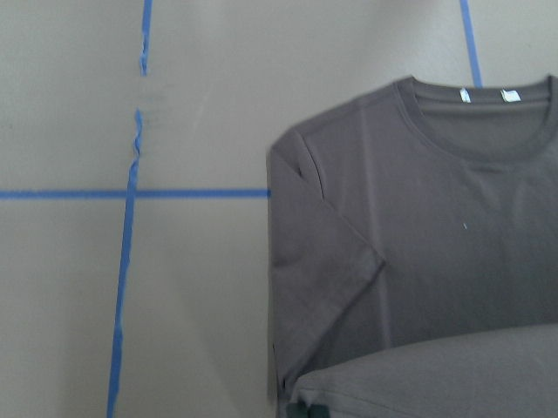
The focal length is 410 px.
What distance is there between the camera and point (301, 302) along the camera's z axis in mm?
412

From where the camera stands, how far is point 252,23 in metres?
0.499

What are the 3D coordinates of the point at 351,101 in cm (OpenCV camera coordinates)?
(8.4, -12.8, 47.3)

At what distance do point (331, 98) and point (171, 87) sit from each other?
188mm

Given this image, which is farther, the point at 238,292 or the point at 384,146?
the point at 384,146

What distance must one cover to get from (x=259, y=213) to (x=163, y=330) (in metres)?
0.153

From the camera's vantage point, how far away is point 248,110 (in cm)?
46.9

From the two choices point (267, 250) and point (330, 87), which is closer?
point (267, 250)

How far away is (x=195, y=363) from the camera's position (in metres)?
0.398

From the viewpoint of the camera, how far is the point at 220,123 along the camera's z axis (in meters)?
0.464

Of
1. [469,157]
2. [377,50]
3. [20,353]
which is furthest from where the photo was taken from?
[377,50]

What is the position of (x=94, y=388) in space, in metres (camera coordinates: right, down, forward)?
(-0.178, 0.172, 0.391)

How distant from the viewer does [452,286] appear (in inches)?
16.50

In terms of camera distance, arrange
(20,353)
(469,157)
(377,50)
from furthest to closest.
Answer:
(377,50) → (469,157) → (20,353)

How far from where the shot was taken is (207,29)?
496 millimetres

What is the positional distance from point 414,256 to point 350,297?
0.081m

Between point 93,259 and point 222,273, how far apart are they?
0.135 m

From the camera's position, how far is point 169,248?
1.399 ft

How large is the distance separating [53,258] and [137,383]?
0.156 m

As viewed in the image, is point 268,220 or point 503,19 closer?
point 268,220

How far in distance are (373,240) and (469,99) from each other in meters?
0.208

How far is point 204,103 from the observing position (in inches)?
18.53

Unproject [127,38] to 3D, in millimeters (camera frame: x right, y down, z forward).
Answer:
(-184, -210, 492)
